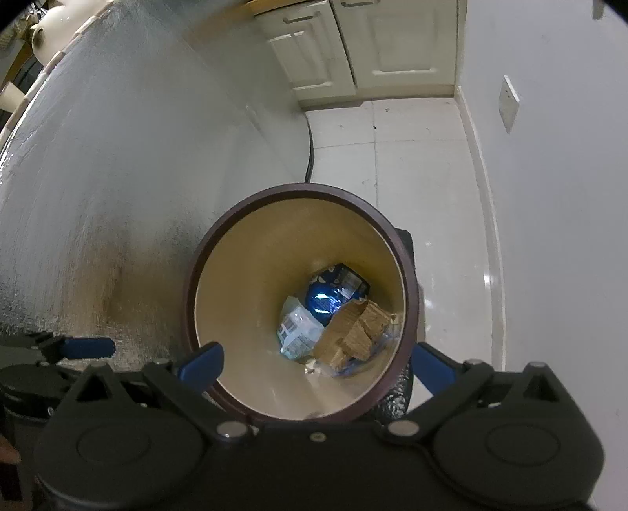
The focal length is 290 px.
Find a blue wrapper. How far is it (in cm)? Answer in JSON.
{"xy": [334, 291], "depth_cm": 46.6}
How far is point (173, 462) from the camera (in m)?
0.041
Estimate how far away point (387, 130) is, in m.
0.854
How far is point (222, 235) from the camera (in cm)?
31.1
